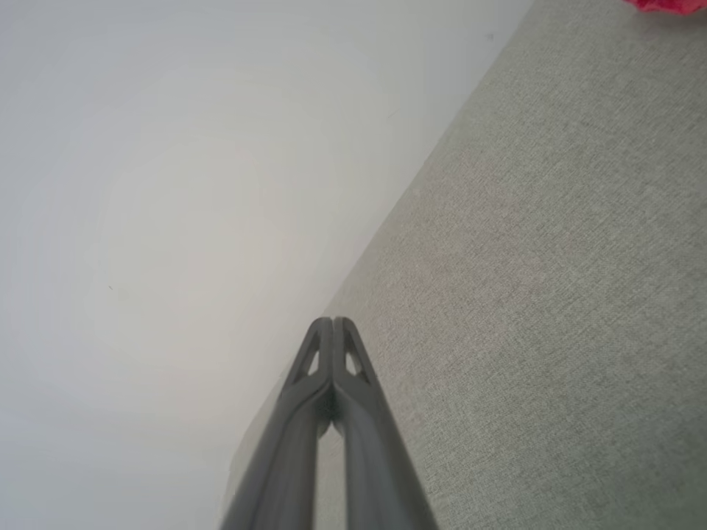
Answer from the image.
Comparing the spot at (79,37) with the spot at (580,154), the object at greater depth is the spot at (79,37).
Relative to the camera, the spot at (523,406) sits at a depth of 0.182 m.
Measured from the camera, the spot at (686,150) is 0.158 m away.
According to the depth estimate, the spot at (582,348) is 0.167 m from the camera.
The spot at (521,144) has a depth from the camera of 0.258 m.
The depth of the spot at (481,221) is 0.263 m.
